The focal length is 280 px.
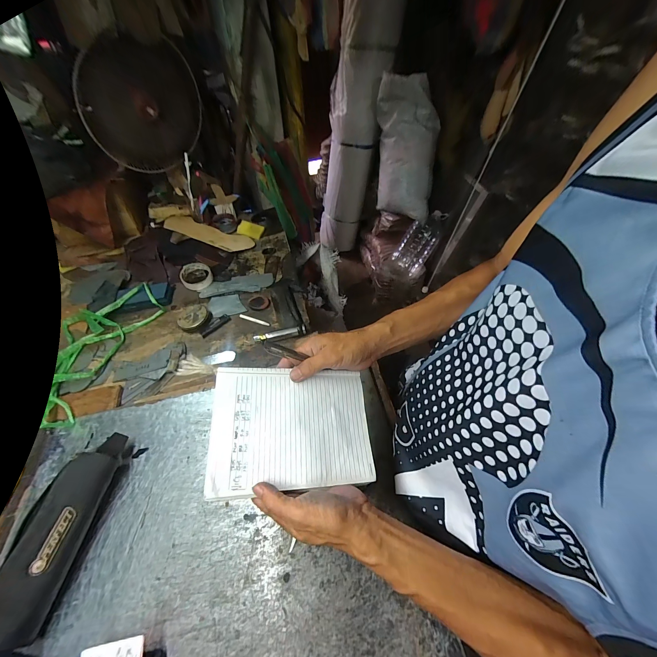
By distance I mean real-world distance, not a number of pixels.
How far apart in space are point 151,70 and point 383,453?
1238 millimetres

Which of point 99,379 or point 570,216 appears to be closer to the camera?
point 570,216

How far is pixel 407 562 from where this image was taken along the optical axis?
26.3 cm

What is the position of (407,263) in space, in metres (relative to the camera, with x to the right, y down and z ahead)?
(0.480, -0.393, 1.670)

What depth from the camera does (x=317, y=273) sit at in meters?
1.242

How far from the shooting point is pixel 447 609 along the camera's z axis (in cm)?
24.3

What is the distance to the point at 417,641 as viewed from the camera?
33.0cm

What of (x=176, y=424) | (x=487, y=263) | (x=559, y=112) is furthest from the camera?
(x=559, y=112)

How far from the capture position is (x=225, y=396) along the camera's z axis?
1.120ft

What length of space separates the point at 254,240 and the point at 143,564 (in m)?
0.840

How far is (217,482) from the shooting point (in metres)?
0.300

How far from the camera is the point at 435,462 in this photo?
1.087 ft

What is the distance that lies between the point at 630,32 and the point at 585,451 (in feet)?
4.830

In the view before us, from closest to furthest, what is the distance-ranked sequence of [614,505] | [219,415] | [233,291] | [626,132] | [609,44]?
1. [614,505]
2. [626,132]
3. [219,415]
4. [233,291]
5. [609,44]

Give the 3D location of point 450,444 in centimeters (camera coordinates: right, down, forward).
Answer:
(13.0, 12.3, 29.5)

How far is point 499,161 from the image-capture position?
4.180 feet

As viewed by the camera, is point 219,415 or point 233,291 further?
point 233,291

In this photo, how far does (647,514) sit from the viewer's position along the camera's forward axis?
5.57 inches

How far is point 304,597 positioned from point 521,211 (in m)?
1.622

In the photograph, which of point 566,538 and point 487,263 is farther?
point 487,263

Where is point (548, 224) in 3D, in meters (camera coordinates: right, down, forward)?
(0.176, -0.083, 0.222)

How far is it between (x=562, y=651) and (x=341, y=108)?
81.31 inches

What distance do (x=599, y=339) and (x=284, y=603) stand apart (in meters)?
0.461
